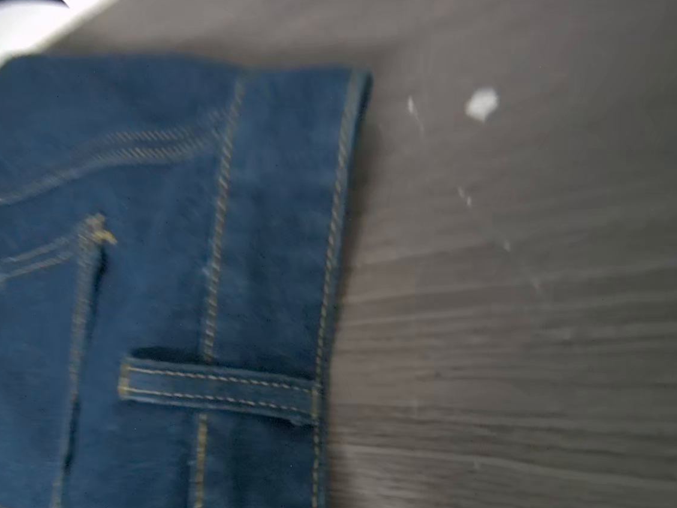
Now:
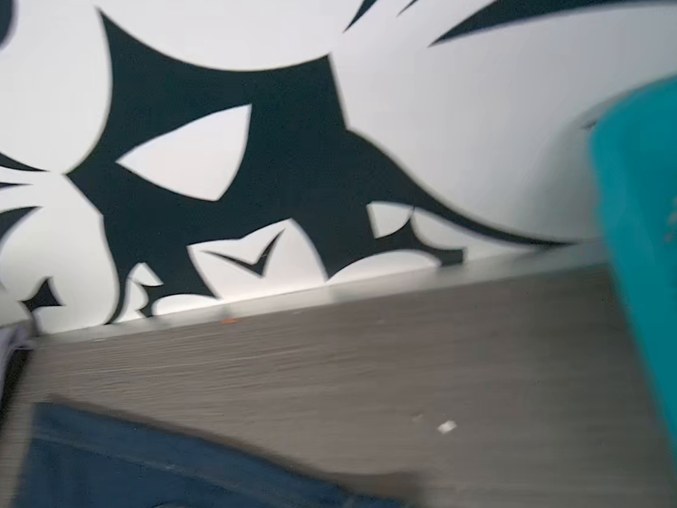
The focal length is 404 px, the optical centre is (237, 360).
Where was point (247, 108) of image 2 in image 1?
out of view
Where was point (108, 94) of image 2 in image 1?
out of view
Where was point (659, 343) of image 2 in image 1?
out of view
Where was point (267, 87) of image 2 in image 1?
out of view
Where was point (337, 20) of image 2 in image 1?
out of view
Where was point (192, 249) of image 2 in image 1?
out of view
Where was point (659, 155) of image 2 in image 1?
out of view
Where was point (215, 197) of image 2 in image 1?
out of view
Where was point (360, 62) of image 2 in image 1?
out of view
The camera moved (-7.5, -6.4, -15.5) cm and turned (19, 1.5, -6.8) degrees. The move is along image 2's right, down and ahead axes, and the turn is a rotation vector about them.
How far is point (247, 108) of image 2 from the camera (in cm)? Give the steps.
In image 1: out of view, so can't triangulate
Depth ≈ 27.1 cm
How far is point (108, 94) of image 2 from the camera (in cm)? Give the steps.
In image 1: out of view, so can't triangulate
Depth ≈ 27.8 cm
